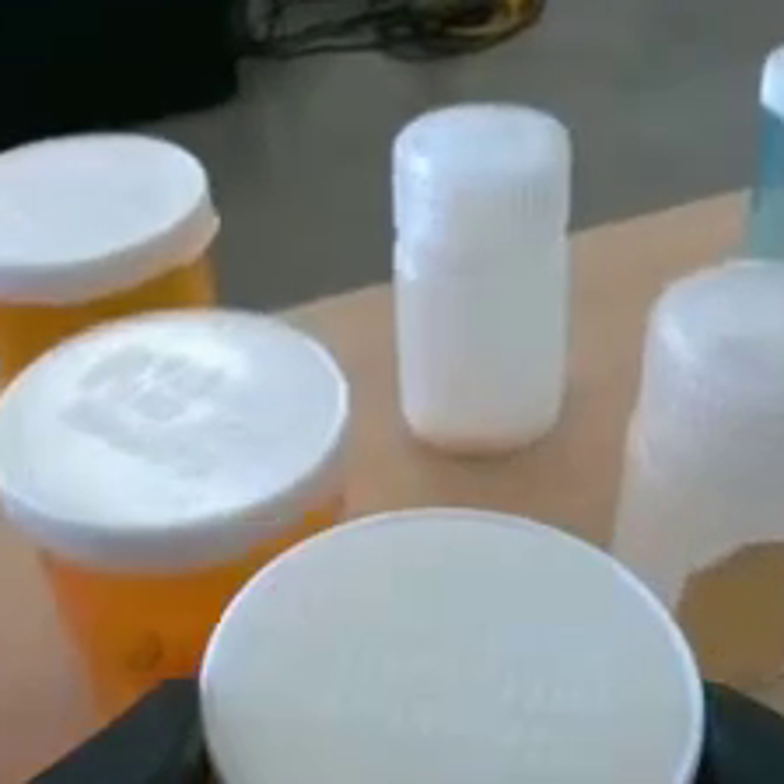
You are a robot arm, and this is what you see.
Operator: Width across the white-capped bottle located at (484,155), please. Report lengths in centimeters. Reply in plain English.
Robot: Side to side, the width of the white-capped bottle located at (484,155) is about 3.3 centimeters.
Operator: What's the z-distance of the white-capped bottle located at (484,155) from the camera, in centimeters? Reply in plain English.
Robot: From the viewpoint of this photo, the white-capped bottle located at (484,155) is 19.7 centimeters away.
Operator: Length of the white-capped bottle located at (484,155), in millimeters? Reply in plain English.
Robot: At full length, the white-capped bottle located at (484,155) measures close to 66 millimeters.
